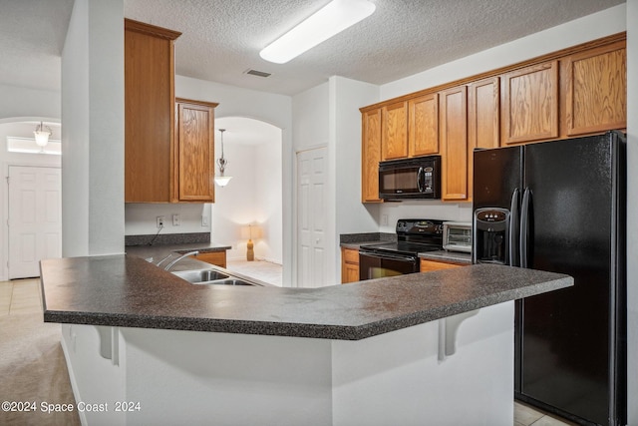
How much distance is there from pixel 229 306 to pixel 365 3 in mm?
2174

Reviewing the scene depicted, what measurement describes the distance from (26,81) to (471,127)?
4378 mm

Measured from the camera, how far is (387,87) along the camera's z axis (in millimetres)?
4445

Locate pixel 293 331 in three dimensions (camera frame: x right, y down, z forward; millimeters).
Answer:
(-60, 278, 941)

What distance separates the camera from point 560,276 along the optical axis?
1.51 metres

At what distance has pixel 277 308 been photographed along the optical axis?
1.06m

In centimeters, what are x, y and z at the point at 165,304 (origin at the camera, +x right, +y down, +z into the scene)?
(-42, 25, 110)

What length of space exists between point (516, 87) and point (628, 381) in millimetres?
2064

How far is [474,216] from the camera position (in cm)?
289

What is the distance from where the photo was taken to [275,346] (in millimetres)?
1182

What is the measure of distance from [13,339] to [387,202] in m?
3.88

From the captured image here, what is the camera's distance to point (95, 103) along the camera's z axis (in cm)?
212

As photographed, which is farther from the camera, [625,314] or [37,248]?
[37,248]

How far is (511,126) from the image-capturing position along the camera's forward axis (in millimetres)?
3070

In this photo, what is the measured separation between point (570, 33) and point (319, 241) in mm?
2894

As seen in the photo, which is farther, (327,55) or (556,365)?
(327,55)

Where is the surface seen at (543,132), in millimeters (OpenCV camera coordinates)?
(1610, -578, 2873)

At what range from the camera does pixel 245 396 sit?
46.5 inches

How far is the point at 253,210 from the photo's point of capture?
925 centimetres

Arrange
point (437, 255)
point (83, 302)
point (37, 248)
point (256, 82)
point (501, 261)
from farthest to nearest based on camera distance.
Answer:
point (37, 248)
point (256, 82)
point (437, 255)
point (501, 261)
point (83, 302)

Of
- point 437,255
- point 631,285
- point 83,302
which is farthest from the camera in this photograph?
point 437,255

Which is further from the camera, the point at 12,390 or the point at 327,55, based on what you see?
the point at 327,55

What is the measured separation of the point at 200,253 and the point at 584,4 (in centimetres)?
351
